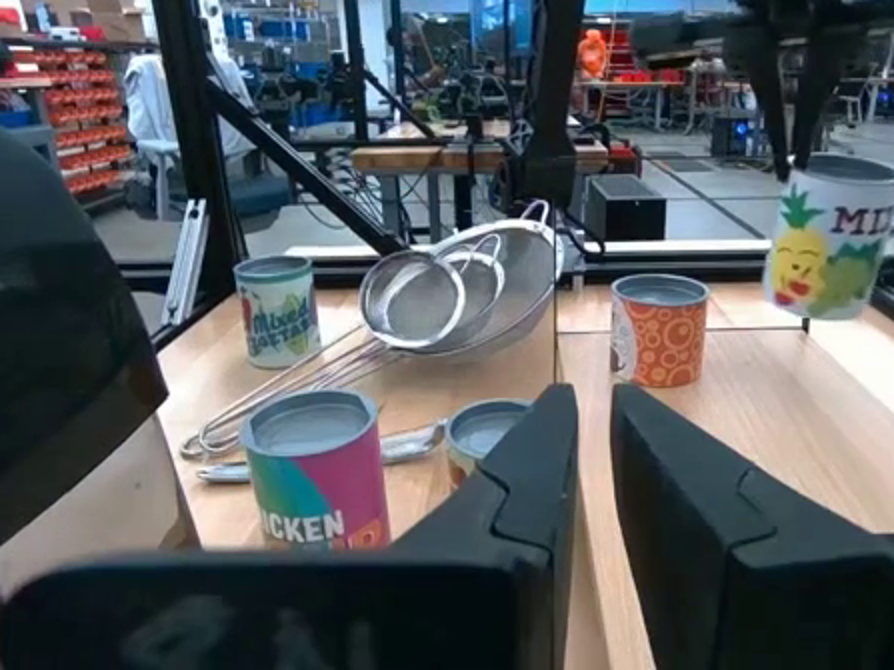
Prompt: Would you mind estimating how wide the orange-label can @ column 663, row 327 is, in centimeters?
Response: 6.2cm

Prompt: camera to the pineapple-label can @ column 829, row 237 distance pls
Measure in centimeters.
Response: 39.2cm

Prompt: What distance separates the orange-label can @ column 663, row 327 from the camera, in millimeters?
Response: 416mm

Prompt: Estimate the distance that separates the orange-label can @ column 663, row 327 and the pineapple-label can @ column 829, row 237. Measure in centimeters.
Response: 11.3cm

